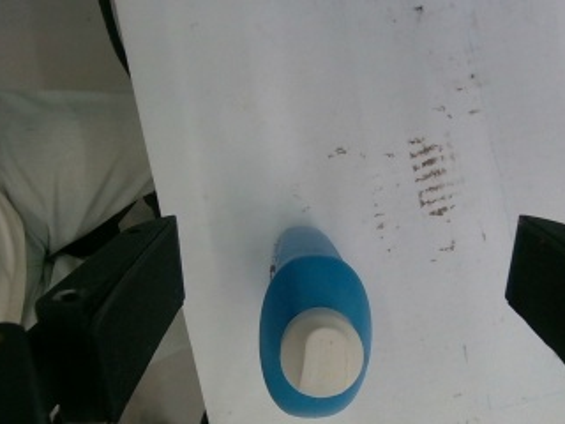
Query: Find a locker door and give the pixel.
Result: Locker door not found
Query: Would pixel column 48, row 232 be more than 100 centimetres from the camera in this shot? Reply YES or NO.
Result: NO
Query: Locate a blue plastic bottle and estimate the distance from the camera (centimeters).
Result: column 315, row 325, 14 centimetres
